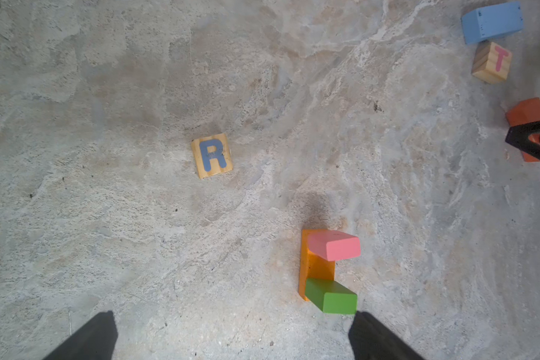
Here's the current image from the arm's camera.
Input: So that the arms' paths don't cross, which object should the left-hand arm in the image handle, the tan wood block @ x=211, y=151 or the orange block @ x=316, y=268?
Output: the tan wood block
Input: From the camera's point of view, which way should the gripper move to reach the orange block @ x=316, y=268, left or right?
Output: right
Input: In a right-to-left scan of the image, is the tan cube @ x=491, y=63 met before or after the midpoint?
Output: before
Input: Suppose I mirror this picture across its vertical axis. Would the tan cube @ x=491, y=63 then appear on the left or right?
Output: left
